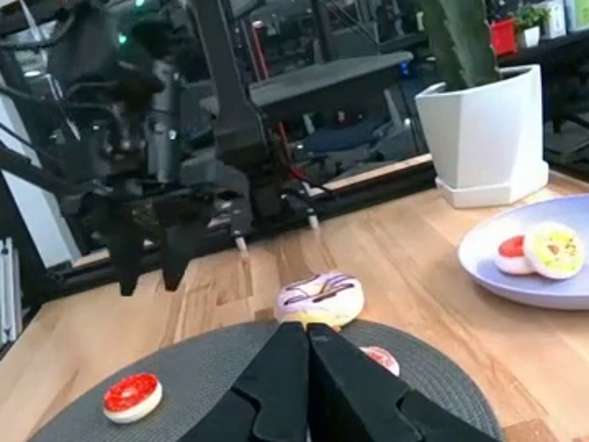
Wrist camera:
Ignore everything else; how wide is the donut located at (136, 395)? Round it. Approx. 5 centimetres.
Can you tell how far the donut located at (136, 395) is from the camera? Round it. Approx. 43 centimetres.
